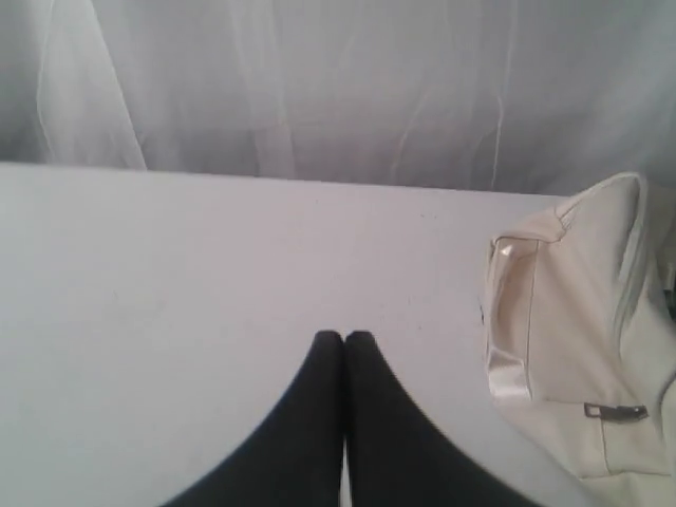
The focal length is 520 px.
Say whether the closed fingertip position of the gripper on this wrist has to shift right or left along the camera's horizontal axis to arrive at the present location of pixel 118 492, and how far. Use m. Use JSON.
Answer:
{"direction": "left", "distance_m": 0.154}

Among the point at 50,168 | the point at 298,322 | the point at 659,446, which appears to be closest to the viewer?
the point at 659,446

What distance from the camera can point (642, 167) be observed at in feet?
2.532

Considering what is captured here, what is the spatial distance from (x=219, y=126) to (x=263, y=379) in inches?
19.70

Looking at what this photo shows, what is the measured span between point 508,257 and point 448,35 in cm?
34.9

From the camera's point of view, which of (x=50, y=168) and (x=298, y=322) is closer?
(x=298, y=322)

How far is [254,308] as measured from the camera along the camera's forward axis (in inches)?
20.88

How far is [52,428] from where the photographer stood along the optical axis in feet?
1.348

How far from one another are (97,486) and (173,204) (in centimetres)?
40.0

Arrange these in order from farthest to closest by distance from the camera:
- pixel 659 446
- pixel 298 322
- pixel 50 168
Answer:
pixel 50 168 > pixel 298 322 > pixel 659 446

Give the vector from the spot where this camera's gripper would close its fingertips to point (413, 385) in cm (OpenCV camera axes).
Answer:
(6.5, 10.2, 33.3)

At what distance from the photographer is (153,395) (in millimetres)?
438

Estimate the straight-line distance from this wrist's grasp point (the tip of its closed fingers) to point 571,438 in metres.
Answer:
0.327

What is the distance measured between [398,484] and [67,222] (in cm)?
70.0

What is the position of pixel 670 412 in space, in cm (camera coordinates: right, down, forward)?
(18.4, 10.0, 28.9)

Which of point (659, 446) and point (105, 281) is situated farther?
point (105, 281)

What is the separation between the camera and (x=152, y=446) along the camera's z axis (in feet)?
1.306

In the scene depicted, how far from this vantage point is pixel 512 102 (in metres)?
0.750

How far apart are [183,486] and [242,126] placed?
577mm

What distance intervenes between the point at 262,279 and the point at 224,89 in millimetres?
365

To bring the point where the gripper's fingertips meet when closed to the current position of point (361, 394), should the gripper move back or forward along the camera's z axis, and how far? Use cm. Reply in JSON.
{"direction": "back", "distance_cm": 3.2}

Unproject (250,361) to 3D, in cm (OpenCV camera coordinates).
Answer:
(-7.7, 11.9, 47.1)

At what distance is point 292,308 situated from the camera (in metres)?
0.531

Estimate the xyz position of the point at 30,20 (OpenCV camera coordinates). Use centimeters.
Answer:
(-46.1, -31.5, 79.0)

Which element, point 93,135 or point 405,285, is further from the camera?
point 93,135

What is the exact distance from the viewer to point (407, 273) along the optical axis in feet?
1.911

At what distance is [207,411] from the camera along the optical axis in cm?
42.6
